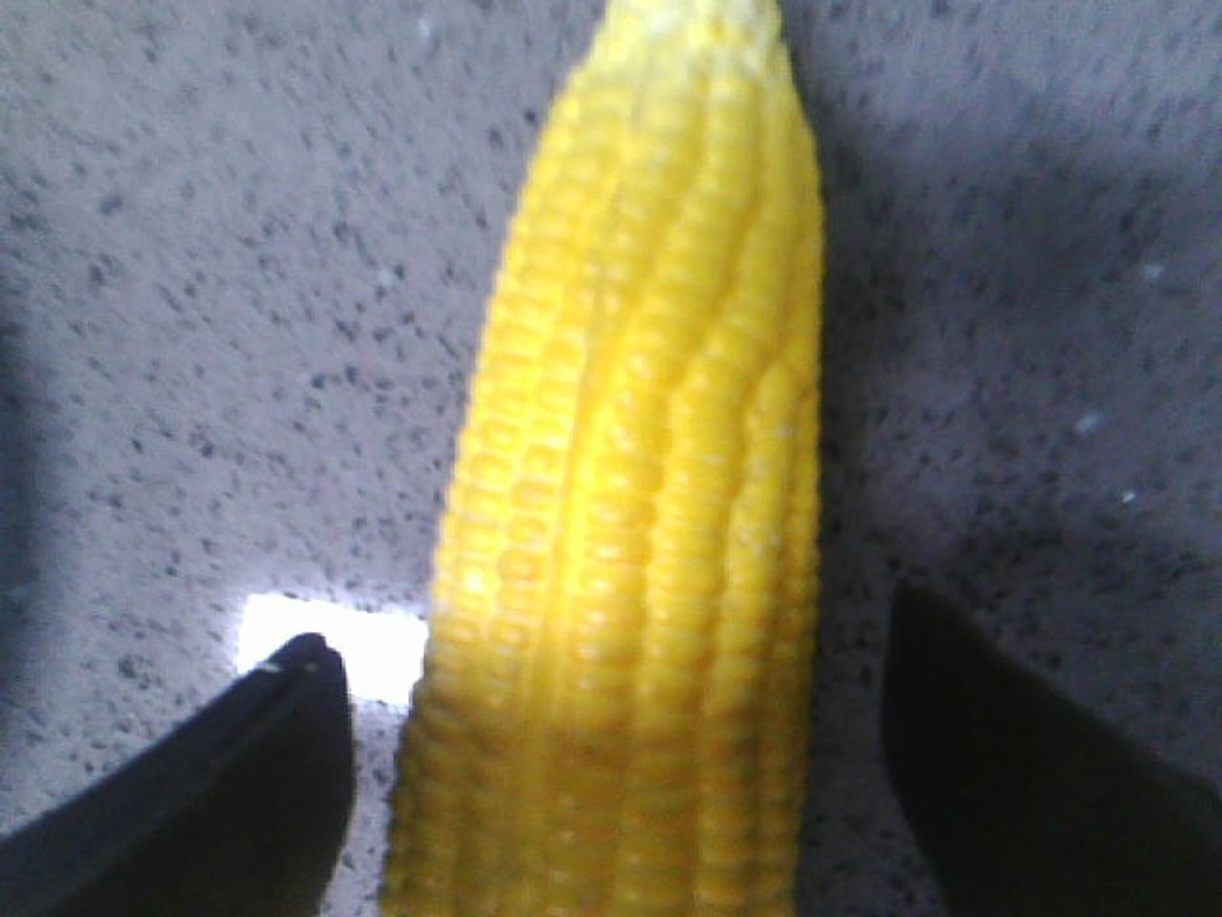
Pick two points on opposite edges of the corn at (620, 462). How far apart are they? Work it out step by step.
Physical size ≈ 4.4 cm
Edge pixels: (458, 445), (813, 483)
Apparent size = sqrt((813 - 458)^2 + (483 - 445)^2) = 357 px
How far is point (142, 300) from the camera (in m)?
0.164
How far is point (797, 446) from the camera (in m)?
0.112
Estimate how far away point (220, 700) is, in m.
0.096
